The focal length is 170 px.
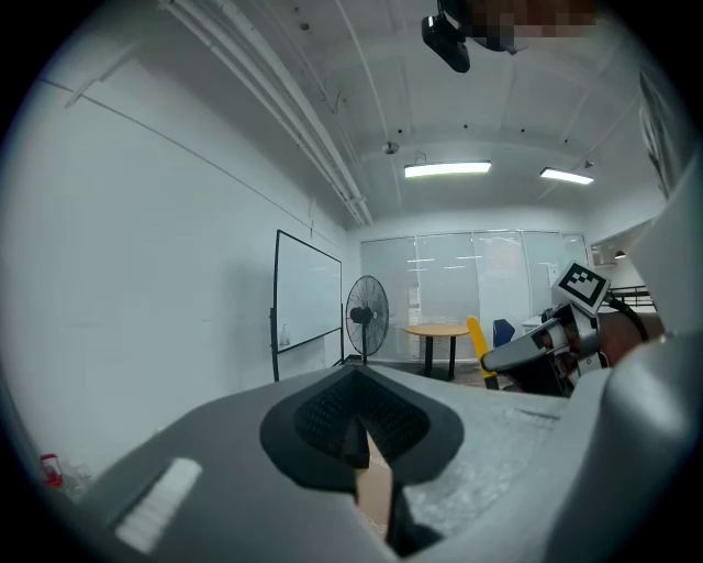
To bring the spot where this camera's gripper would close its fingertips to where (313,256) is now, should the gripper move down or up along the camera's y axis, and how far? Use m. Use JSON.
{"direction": "up", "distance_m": 0.309}

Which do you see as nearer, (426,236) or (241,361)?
(241,361)

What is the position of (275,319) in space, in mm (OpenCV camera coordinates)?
(-526, 247, 1051)

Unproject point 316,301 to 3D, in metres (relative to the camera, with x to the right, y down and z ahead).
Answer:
(-0.350, 0.184, 1.587)

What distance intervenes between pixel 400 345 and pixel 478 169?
2.965 m

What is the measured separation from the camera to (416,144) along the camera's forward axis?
2040 millimetres

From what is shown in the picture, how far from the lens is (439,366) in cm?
235.1

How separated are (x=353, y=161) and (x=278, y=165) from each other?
3.906 ft

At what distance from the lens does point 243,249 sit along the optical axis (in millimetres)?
1153

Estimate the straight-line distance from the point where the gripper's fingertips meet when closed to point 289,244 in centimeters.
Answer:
128.8

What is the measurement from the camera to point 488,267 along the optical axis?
7.939 feet

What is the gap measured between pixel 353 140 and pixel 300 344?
2945 millimetres

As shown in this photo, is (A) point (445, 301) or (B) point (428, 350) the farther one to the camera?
(A) point (445, 301)

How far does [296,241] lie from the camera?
4.325 feet

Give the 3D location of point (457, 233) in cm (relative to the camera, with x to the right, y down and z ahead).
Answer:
(189.0, -89.3, 265.1)

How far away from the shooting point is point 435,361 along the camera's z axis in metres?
2.522

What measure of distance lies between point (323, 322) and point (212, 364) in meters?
1.053

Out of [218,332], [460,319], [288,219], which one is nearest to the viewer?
[218,332]

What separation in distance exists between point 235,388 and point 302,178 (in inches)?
94.38

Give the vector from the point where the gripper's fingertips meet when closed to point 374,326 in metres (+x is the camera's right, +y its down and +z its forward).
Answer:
(0.201, 0.373, 1.495)

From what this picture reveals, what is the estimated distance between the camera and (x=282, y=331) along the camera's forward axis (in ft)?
3.605

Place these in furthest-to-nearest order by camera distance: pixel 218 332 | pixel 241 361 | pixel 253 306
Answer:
pixel 253 306
pixel 241 361
pixel 218 332

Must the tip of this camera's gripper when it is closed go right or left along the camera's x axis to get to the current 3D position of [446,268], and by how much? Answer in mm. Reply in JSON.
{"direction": "right", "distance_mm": 1627}

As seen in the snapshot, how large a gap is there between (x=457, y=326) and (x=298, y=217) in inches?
107.32

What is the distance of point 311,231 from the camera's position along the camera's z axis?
2.109 metres

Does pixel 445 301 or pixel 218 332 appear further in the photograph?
pixel 445 301

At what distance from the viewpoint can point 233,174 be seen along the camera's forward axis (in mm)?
1010
